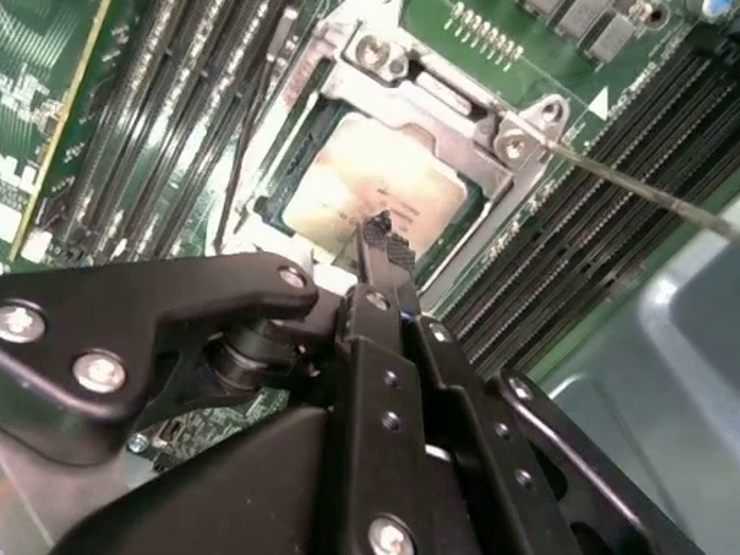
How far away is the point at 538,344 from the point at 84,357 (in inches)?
6.30

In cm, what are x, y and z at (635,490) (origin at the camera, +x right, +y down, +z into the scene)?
(4.8, 3.9, 10.5)

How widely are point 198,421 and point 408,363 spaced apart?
0.139 m

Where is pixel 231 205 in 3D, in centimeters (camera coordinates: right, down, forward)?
(-4.1, -2.1, 16.9)

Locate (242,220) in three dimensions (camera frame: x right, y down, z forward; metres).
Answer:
(-0.038, -0.017, 0.168)

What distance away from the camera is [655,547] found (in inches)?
3.60

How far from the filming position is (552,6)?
14.3 cm

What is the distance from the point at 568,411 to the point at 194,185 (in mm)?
141

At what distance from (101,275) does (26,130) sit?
0.339 ft

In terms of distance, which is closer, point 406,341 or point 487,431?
point 487,431

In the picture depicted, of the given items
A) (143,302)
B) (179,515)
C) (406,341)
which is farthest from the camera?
(406,341)

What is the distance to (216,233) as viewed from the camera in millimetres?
173

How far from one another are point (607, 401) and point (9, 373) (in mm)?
169

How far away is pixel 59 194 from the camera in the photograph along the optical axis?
151 millimetres

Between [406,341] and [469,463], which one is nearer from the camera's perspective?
[469,463]

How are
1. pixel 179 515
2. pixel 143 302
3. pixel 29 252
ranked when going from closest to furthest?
pixel 179 515 < pixel 143 302 < pixel 29 252

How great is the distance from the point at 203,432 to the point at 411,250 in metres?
0.116

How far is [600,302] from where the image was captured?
19.1 centimetres

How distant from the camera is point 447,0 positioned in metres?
0.146

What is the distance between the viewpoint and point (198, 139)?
159 mm

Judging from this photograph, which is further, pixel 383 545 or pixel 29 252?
pixel 29 252

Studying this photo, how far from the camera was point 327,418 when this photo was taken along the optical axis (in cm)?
8.7

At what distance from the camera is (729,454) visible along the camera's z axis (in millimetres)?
142
